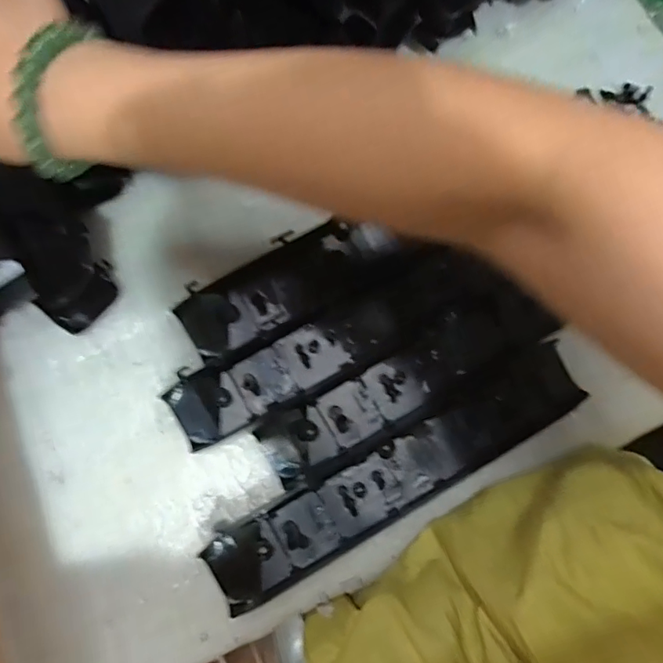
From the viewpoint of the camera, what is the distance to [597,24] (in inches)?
16.98

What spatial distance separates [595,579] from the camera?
0.528 ft

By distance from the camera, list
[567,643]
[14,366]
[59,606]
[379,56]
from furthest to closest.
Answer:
[14,366] → [59,606] → [379,56] → [567,643]

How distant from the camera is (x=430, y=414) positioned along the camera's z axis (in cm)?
35.1

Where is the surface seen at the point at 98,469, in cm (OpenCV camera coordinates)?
(-16.5, 9.8, 34.9)

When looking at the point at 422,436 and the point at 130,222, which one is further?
the point at 130,222

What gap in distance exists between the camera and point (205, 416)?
1.148ft

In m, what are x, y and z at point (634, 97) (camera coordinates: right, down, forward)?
(0.253, -0.196, 0.413)

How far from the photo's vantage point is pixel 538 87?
18.0cm

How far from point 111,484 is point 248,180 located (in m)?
0.246

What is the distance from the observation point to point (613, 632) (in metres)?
0.145

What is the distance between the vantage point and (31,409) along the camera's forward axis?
1.181ft

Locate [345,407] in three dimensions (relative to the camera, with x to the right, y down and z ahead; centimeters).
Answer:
(1.0, 5.5, 35.2)

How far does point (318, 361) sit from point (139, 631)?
21.3 centimetres

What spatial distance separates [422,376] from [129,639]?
262 millimetres

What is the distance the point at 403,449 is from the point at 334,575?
0.313 feet

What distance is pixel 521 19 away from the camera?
1.432 feet

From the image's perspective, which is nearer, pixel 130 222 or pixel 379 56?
pixel 379 56

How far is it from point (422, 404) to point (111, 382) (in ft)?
0.745

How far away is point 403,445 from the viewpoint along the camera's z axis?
0.344 meters

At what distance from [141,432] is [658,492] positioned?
1.017 ft

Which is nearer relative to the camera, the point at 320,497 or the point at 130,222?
the point at 320,497

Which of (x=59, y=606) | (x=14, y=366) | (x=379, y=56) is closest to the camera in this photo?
(x=379, y=56)
